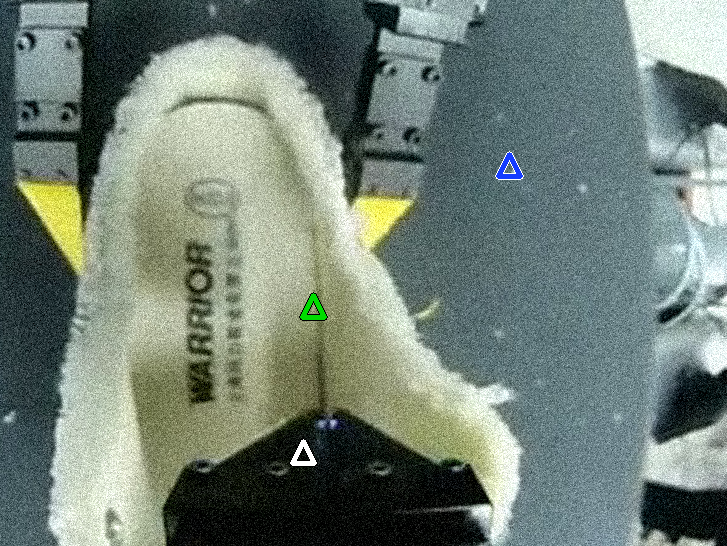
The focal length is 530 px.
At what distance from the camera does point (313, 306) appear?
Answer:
16.1 centimeters
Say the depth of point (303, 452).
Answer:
9.4 centimeters
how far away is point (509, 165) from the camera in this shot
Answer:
23.4 centimeters
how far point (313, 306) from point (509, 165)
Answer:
12.6 centimeters
